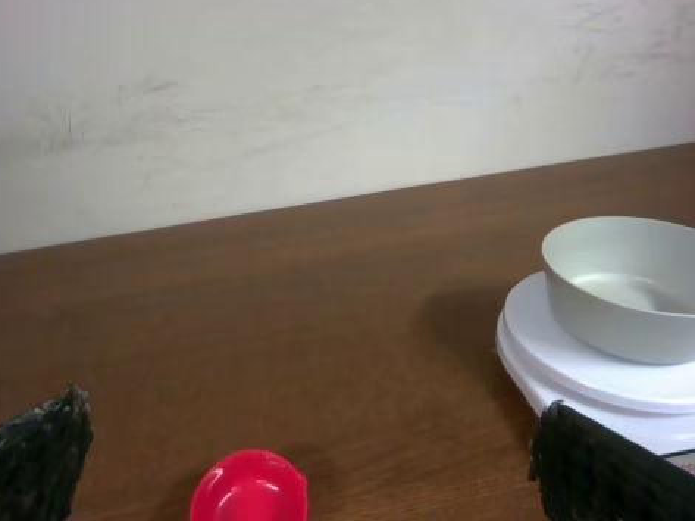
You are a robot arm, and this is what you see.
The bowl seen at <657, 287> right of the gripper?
Yes.
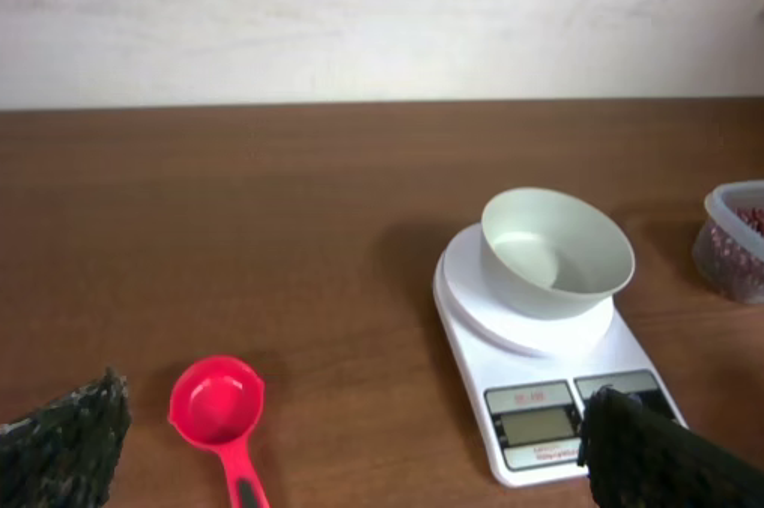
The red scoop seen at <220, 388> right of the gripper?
No.
